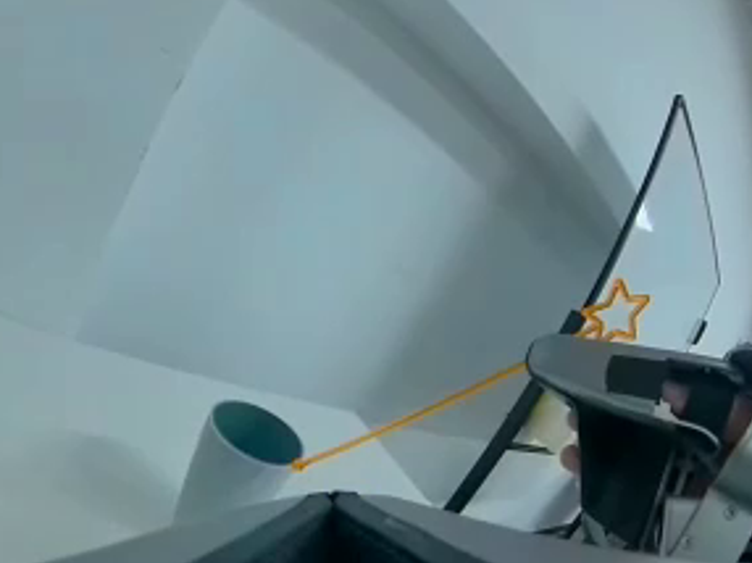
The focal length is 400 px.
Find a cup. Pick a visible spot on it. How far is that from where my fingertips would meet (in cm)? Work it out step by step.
Where the fingertips would meet: at (349, 488), depth ≈ 11.0 cm
Cup: at (251, 477), depth ≈ 26.0 cm
Forward = object depth - fingertip depth = 26.0 - 11.0 = 15.0 cm
Right of the fingertips ≈ -5.8 cm
Down from the fingertips ≈ 6.6 cm
Straight-line distance = sqrt(forward^2 + right^2 + down^2) = sqrt(15.0^2 + (-5.8)^2 + 6.6^2) = 17.4 cm
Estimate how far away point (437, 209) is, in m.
0.870
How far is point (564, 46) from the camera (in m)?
0.669
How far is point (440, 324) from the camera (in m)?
1.006
